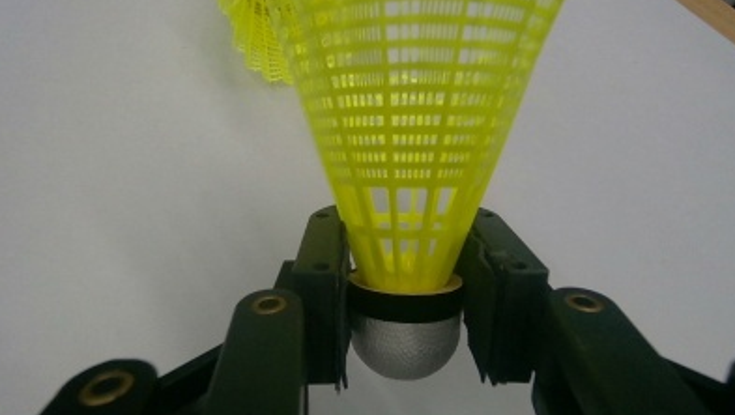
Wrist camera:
How far from the camera would you say point (193, 154) is? Tell me briefly.
Answer:
Looking through the camera, point (193, 154) is about 16.9 cm away.
distance camera point (707, 75)
Answer in a sentence.
Answer:
Relative to the camera, point (707, 75) sits at a depth of 26.7 cm.
Range to point (57, 215)? Tell me briefly.
Answer:
Point (57, 215) appears at a camera distance of 14.7 cm.
Point (648, 137) closer than point (354, 305)?
Answer:
No.
From this vantage point, how far off is point (369, 34)? Tell me briefly.
Answer:
The depth at point (369, 34) is 6.1 cm.
What's the depth to point (584, 131)? Tell me briefly.
Answer:
Measured from the camera, point (584, 131) is 22.1 cm away.
